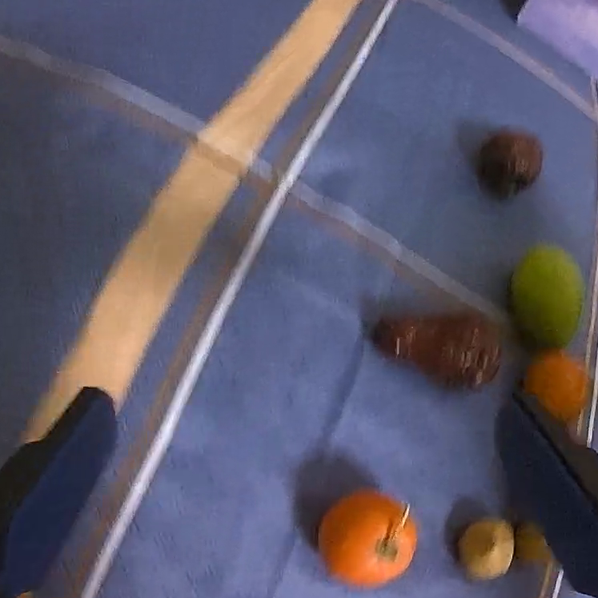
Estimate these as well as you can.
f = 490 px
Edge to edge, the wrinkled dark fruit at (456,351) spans 26 mm.
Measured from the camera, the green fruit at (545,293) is 207 mm away.
